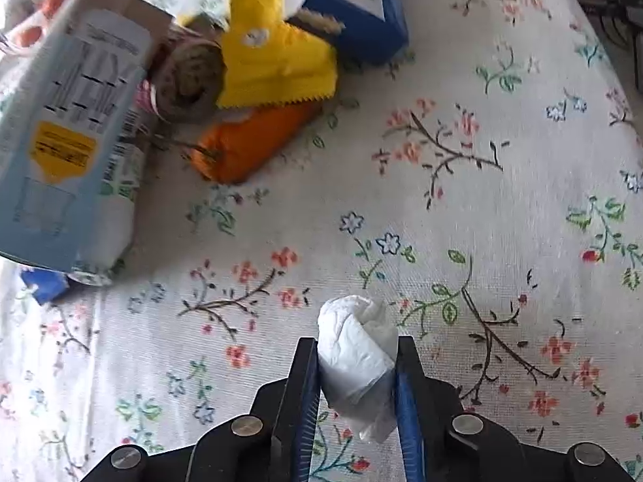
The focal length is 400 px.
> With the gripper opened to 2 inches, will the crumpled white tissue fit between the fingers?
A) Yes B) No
A) Yes
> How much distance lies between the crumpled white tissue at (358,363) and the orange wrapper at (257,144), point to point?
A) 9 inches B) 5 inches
B) 5 inches
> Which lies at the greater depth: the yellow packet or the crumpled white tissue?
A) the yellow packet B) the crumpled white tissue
A) the yellow packet
